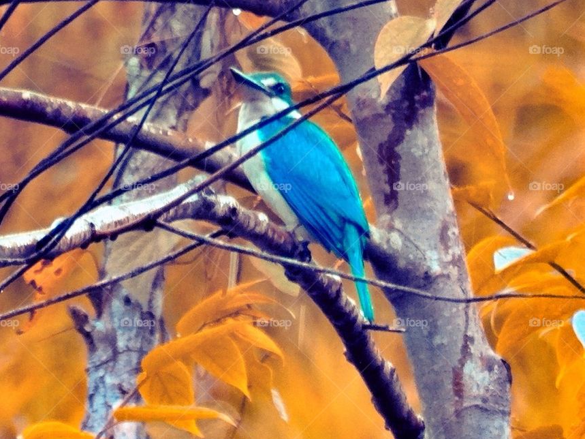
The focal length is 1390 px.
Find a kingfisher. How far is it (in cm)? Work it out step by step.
Position in the image: (302, 174)
Endpoints: (233, 67), (373, 317)
Apparent size = √((373 - 233)² + (317 - 67)²) = 287 px
Actual size ≈ 25.0 cm
Distance = focal length × actual size / apparent size = 1390 × 25.0 / 287 = 121.1 cm
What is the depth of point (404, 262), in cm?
100.6
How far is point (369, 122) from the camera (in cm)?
102.9
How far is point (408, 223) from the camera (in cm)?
101.6
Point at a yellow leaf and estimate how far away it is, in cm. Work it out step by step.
Position in the image: (468, 105)
Endpoints: (435, 56), (510, 187)
Apparent size = √((510 - 435)² + (187 - 56)²) = 151 px
Actual size ≈ 10.1 cm
Distance = focal length × actual size / apparent size = 1390 × 10.1 / 151 = 93.0 cm
